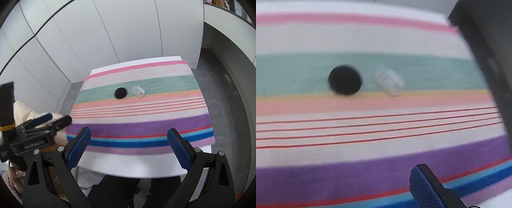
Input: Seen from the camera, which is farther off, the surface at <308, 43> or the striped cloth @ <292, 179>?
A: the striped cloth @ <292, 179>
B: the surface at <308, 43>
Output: B: the surface at <308, 43>
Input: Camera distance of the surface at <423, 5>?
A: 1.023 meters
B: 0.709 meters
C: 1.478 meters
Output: A: 1.023 meters
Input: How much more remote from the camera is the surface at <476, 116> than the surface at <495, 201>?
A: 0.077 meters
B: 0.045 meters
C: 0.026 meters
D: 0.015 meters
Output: A: 0.077 meters
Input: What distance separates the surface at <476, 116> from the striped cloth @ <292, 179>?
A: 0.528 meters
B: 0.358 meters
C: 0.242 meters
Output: B: 0.358 meters
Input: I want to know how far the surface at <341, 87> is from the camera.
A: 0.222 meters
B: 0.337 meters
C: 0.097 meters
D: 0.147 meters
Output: B: 0.337 meters
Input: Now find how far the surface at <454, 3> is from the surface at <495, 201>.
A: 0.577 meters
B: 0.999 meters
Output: B: 0.999 meters
